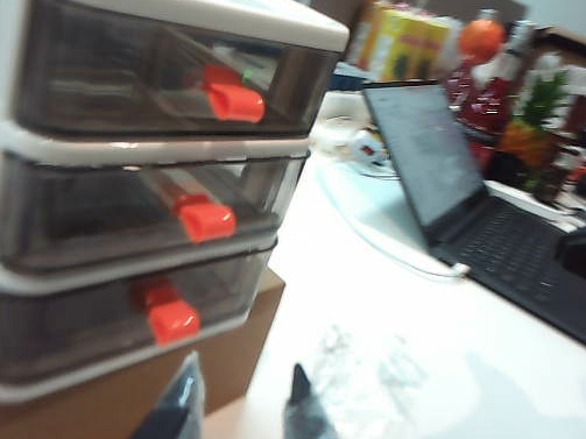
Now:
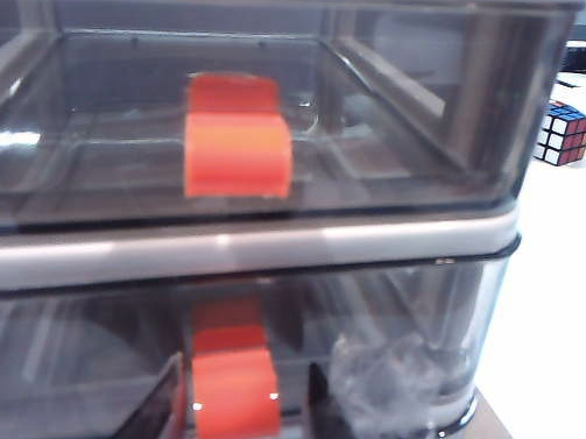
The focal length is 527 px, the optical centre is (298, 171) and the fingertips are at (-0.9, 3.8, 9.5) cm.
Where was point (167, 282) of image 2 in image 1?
[166, 166]
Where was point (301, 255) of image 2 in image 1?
[234, 152]
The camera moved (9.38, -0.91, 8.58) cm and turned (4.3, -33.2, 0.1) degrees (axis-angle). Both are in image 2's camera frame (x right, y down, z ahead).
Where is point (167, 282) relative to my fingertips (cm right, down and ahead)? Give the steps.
Same point in image 1: (166, 166)
Lens distortion: small
With the camera's turn undone = (166, 166) rotated by (-4.3, 33.2, -0.1) degrees = (481, 207)
Parallax in x = 481 - 167 = 314 px
Pixels from centre = 481 - 298 = 183 px
Depth = (focal length * move right - pixels from centre * move ahead) / parallax = (527 * 9.38 - 183 * 8.58) / 314 = (4943.26 - 1570.14) / 314 = 3373.12 / 314 = 10.7 cm
Right of the camera = (x - centre x) * depth / focal length = (167 - 298) * 10.7 / 527 = -2.7 cm
Down from the camera = (y - centre y) * depth / focal length = (282 - 171) * 10.7 / 527 = 2.3 cm
Offset = (right, down, depth) - fingertips = (-2.7, 2.3, 10.7) - (-0.9, 3.8, 9.5) = (-1.8, -1.5, 1.2) cm
Between the fingers? no
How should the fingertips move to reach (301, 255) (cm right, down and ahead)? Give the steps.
Same point in image 1: (234, 152)
Lens distortion: small
With the camera's turn undone = (234, 152) rotated by (-4.3, 33.2, -0.1) degrees = (558, 193)
Parallax in x = 558 - 301 = 257 px
Pixels from centre = 558 - 298 = 260 px
Depth = (focal length * move right - pixels from centre * move ahead) / parallax = (527 * 9.38 - 260 * 8.58) / 257 = (4943.26 - 2230.8) / 257 = 2712.46 / 257 = 10.6 cm
Right of the camera = (x - centre x) * depth / focal length = (301 - 298) * 10.6 / 527 = 0.1 cm
Down from the camera = (y - centre y) * depth / focal length = (255 - 171) * 10.6 / 527 = 1.7 cm
Offset = (right, down, depth) - fingertips = (0.1, 1.7, 10.6) - (-0.9, 3.8, 9.5) = (1.0, -2.1, 1.1) cm
Between the fingers? no
